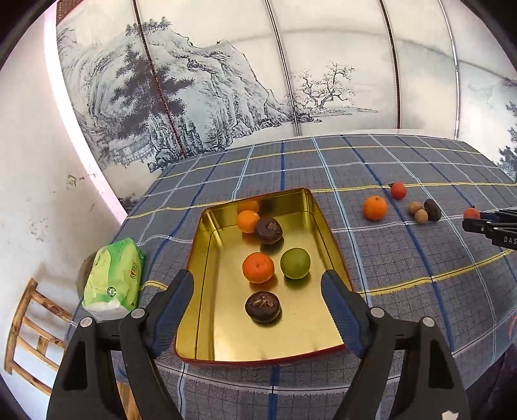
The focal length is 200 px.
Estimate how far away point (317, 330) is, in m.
0.184
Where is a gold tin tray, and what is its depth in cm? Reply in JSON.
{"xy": [226, 342], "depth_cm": 19.3}
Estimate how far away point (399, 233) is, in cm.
24.6
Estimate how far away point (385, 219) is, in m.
0.275
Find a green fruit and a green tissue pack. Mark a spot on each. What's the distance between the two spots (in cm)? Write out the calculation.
Green fruit: pixel (295, 262), depth ≈ 22.4 cm
Green tissue pack: pixel (113, 277), depth ≈ 23.4 cm
Difference in the image plane ≈ 26.5 cm
Depth difference = 23.4 - 22.4 = 1.0 cm
Distance = sqrt(difference in the image plane^2 + depth difference^2) = sqrt(26.5^2 + 1.0^2) = 26.5 cm
